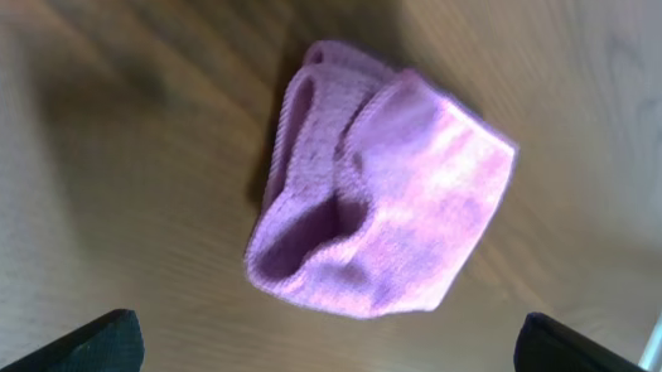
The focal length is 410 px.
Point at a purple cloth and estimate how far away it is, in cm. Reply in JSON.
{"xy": [390, 174], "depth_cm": 18.6}
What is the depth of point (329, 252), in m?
0.16
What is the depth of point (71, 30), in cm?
13.2
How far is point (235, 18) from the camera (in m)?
0.16
